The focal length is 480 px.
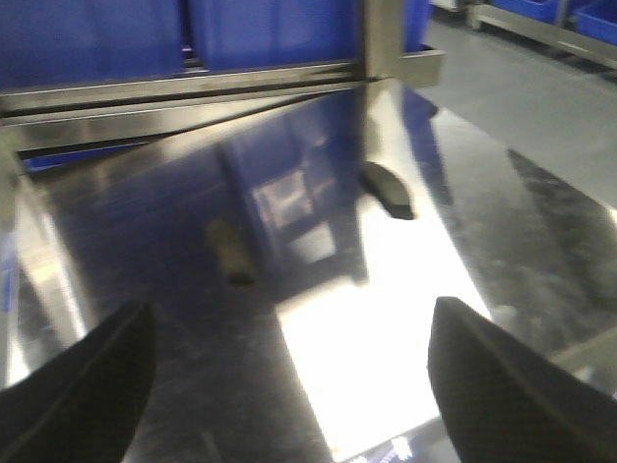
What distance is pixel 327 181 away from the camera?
0.603 metres

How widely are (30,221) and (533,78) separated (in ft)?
8.638

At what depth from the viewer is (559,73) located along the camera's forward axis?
259.7 centimetres

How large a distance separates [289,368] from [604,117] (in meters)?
2.346

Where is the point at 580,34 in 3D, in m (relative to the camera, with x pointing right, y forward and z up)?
(1.414, 2.548, 1.028)

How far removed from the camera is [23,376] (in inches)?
16.05

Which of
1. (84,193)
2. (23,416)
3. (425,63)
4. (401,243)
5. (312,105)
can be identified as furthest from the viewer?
(425,63)

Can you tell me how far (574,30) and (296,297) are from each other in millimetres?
2814

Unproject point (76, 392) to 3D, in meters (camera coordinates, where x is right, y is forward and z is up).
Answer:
(-0.038, 0.080, -0.026)

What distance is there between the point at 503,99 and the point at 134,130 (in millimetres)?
2150

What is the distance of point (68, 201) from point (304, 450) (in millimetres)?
446

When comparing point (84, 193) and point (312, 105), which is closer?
point (84, 193)

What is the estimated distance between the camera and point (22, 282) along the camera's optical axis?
1.644 ft

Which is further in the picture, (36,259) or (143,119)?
(143,119)

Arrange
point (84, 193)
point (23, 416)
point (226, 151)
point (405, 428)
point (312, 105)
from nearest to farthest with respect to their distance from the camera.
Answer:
point (23, 416)
point (405, 428)
point (84, 193)
point (226, 151)
point (312, 105)

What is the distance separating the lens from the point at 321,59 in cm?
87.4

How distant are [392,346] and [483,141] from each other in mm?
358

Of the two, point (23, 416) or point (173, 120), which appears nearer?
point (23, 416)

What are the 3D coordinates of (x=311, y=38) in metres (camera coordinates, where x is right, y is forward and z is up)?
(0.005, 0.844, 0.340)

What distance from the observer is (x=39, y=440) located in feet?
0.221

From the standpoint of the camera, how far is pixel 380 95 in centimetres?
78.6

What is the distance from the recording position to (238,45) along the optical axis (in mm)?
799

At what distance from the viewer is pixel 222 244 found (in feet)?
1.684
